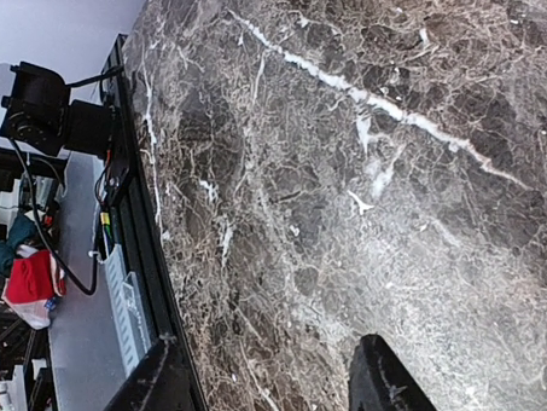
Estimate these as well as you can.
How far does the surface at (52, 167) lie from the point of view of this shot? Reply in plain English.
Roughly 28.0 in.

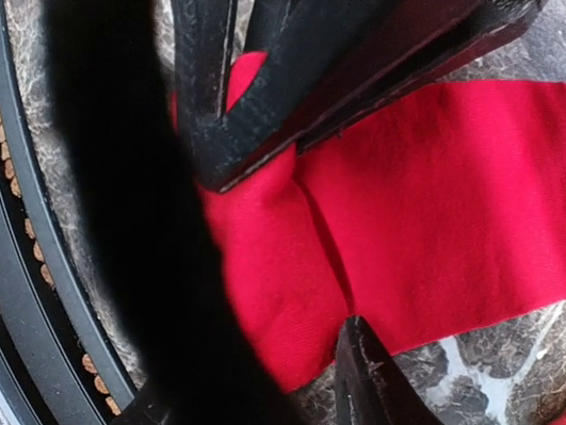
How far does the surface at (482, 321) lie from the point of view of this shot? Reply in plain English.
Roughly 4.1 in.

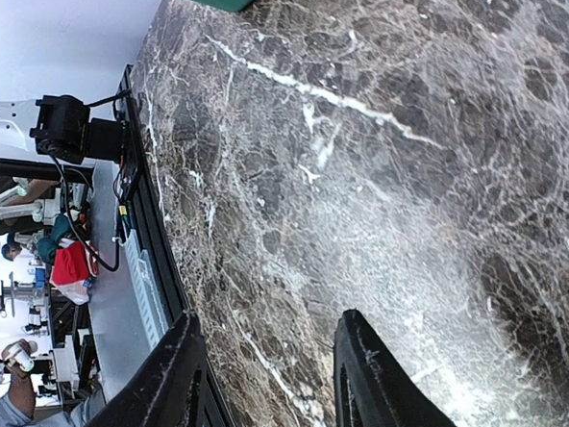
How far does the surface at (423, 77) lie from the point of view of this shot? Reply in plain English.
Roughly 5.5 in.

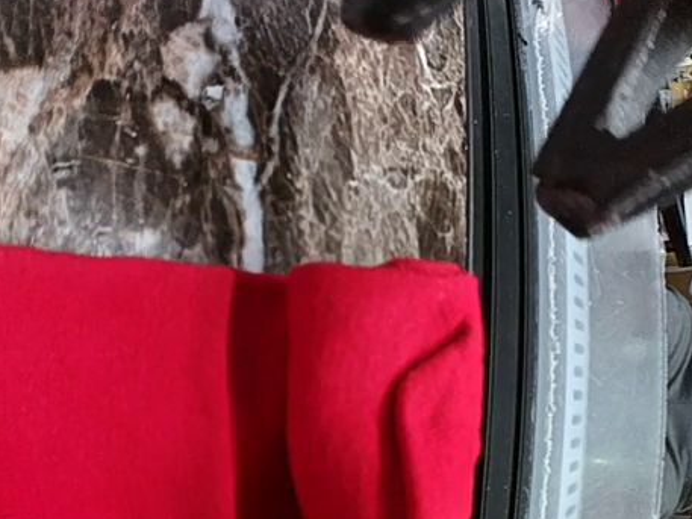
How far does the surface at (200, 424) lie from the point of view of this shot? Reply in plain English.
Roughly 2.8 in.

